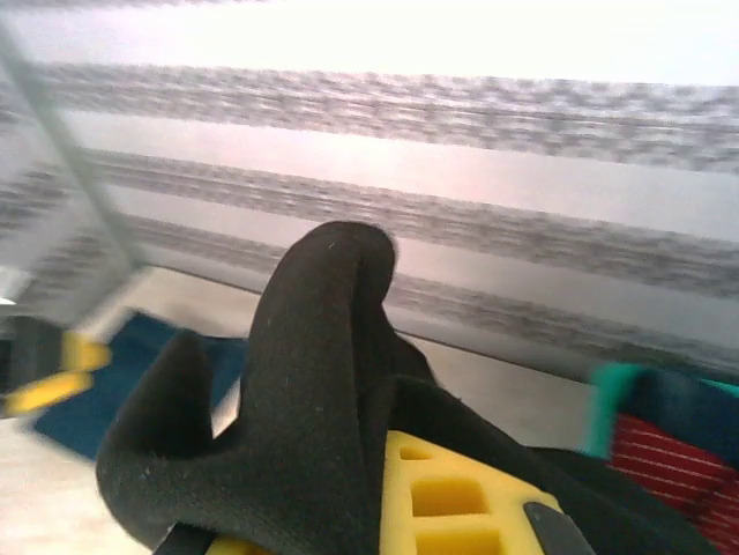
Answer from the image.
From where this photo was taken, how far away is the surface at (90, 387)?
around 64.7cm

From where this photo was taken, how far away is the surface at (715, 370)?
around 50.3cm

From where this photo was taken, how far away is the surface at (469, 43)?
around 39.2cm

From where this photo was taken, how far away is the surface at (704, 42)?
around 32.2cm

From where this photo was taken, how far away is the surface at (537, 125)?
around 41.3cm

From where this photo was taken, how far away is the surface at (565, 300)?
around 53.2cm

